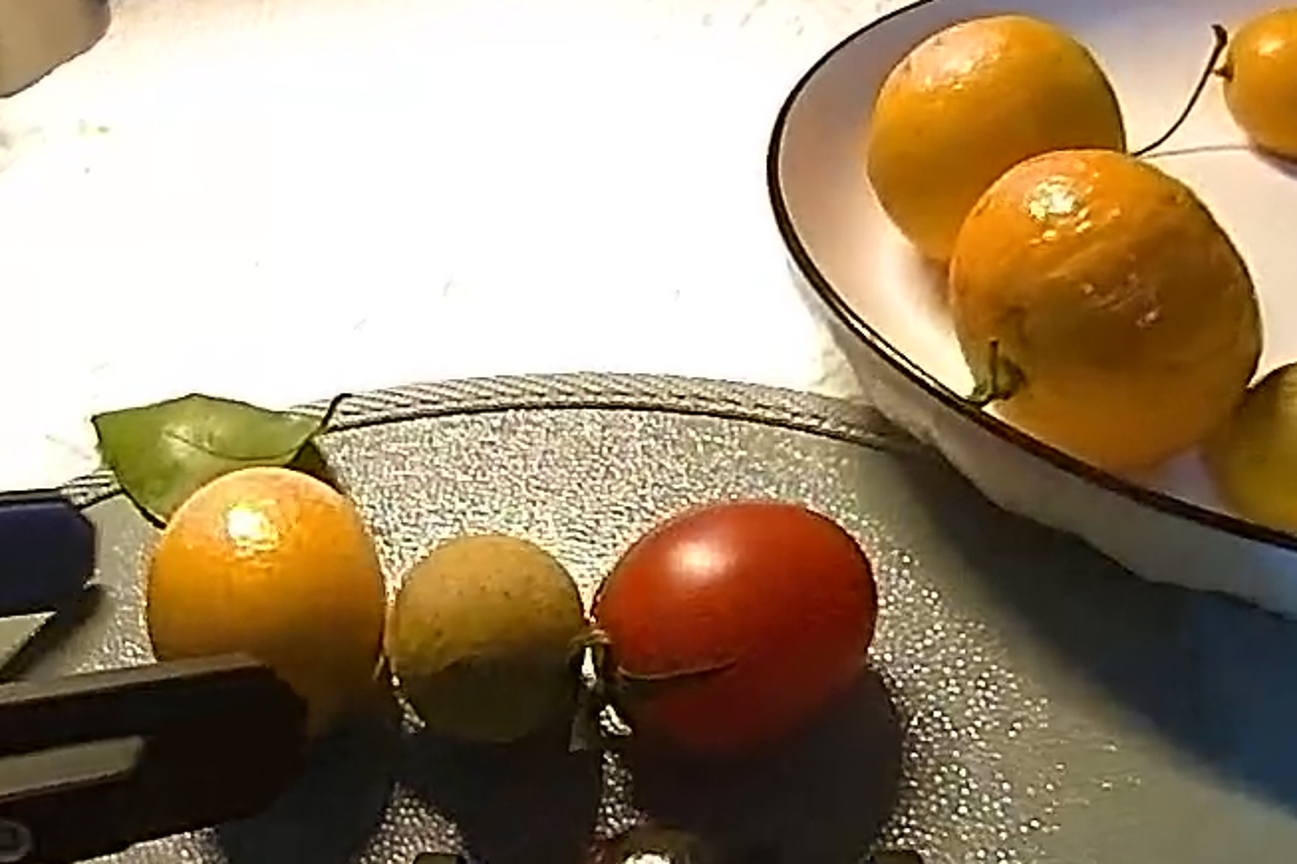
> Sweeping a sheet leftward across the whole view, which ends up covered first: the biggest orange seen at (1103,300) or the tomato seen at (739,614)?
The biggest orange.
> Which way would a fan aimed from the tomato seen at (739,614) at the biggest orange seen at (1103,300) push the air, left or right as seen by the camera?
Right.
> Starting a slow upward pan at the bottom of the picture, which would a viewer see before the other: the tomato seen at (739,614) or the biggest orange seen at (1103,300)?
The tomato.
